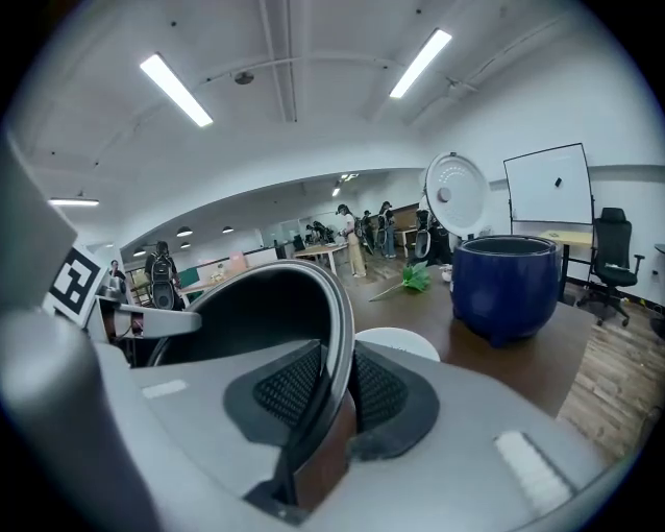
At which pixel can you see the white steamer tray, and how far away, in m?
(400, 341), 0.331 m

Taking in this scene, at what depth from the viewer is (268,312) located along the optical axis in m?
0.18

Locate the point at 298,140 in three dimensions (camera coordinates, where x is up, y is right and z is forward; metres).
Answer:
(2.339, -0.639, 2.437)

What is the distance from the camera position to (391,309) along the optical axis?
52.1 centimetres

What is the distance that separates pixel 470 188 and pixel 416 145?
11.730 feet

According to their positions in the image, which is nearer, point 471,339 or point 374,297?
point 471,339

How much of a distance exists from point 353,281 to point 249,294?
9.706 ft

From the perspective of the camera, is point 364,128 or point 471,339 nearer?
point 471,339

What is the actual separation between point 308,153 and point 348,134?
35.69 inches

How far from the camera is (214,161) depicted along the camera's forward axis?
2.27 meters

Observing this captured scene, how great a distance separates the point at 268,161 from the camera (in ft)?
8.07

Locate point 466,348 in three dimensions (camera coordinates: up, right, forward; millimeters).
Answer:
(-188, 300, 264)

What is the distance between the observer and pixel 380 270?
336.0cm

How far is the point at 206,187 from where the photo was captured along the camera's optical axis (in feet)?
7.77

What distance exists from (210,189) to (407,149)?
13.276ft

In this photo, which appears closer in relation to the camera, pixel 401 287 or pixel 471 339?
pixel 471 339

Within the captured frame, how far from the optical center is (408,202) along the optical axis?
12.804 feet

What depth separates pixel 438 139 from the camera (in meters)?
2.26
